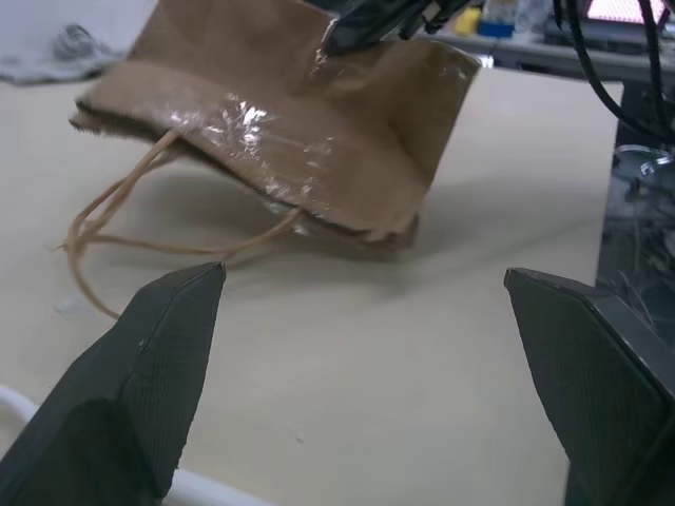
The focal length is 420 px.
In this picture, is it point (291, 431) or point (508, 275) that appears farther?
point (291, 431)

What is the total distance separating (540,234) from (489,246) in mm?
44

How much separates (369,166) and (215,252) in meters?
0.106

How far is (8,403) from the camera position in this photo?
0.510ft

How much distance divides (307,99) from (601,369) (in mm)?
234

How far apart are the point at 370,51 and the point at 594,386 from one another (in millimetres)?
232

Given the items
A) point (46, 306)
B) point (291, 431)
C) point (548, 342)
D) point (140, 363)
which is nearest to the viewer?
point (140, 363)

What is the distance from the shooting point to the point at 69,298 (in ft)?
0.689

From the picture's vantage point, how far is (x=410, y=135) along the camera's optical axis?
261mm

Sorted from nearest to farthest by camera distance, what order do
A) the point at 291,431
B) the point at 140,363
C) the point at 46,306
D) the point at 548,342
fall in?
1. the point at 140,363
2. the point at 548,342
3. the point at 291,431
4. the point at 46,306

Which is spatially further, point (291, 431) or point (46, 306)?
point (46, 306)

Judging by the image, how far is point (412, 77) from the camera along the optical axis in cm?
24.7

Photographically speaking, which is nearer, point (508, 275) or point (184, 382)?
point (184, 382)

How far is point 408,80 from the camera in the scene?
0.249 metres

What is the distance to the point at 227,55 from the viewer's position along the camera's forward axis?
26.0cm

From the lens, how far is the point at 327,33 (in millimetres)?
248

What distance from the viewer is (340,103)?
0.259 meters

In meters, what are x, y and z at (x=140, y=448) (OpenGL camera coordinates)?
(-0.029, -0.029, -0.061)

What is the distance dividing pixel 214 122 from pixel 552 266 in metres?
0.217

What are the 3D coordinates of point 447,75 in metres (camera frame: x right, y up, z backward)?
(0.064, 0.105, -0.242)

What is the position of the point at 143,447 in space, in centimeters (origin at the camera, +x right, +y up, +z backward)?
(-2.9, -2.9, -6.2)

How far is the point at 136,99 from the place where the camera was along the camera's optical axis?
0.769 feet

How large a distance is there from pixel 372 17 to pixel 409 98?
0.166 feet
